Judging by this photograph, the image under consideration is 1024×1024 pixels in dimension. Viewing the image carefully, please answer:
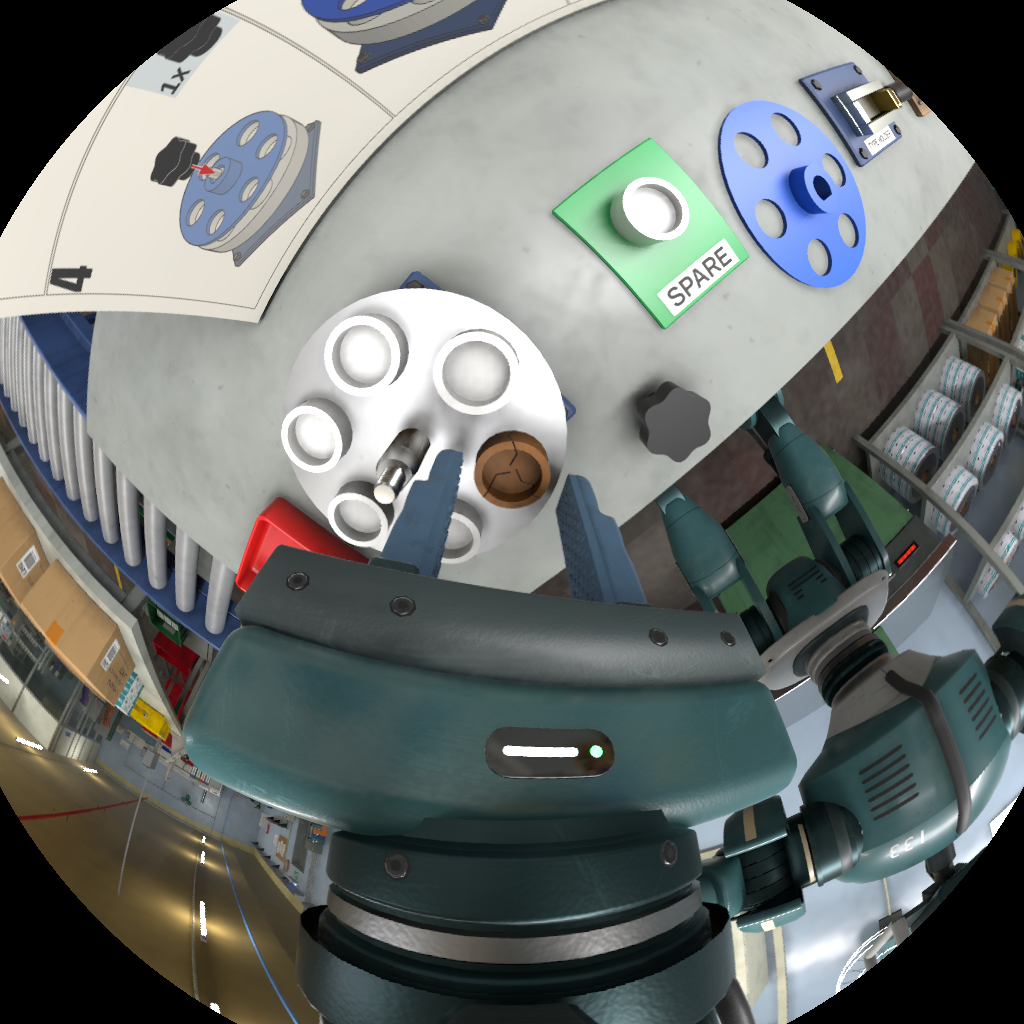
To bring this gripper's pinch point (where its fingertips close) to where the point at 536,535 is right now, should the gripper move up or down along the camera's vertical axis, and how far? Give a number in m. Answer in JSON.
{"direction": "down", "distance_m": 0.030}

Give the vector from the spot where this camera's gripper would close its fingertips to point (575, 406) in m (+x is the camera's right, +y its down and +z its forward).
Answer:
(0.037, -0.049, 0.044)

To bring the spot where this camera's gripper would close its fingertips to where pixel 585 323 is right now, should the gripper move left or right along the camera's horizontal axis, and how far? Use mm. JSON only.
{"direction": "right", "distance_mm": 40}

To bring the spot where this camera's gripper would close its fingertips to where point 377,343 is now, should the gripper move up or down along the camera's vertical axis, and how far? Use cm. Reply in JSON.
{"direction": "up", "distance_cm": 5.7}

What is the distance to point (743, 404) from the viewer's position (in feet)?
0.624

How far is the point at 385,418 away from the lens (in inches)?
5.90

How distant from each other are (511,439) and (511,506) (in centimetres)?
3.3

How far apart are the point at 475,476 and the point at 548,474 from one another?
0.106ft

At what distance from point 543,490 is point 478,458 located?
3.3 centimetres

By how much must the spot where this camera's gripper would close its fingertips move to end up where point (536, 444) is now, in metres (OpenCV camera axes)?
(0.011, -0.017, 0.000)

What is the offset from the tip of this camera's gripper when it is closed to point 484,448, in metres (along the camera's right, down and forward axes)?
(-0.012, -0.015, -0.001)

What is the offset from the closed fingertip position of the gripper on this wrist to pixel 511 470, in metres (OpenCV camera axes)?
(0.000, -0.006, 0.009)

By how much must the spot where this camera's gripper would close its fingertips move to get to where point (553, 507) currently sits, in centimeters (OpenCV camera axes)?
(2.8, 1.0, 8.4)

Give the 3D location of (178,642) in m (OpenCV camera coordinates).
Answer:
(-2.305, 0.902, 1.513)

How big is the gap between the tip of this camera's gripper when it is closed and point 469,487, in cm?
2.8

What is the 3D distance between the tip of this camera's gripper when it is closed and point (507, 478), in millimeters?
12

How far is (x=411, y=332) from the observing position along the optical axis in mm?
129

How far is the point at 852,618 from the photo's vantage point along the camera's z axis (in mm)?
340

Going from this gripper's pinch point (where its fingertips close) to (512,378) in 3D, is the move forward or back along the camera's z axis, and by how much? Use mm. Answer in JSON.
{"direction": "back", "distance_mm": 22}

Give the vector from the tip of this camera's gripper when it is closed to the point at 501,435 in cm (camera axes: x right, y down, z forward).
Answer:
(-0.4, -2.1, 0.0)
